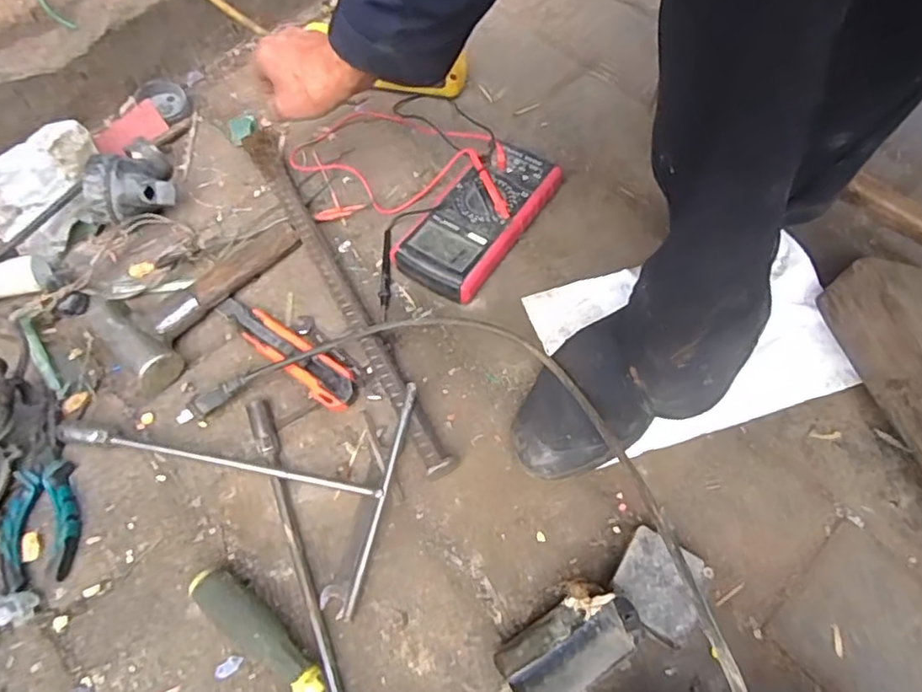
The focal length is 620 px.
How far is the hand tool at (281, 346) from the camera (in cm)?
56.0
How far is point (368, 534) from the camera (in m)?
0.489
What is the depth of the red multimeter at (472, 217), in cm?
61.8
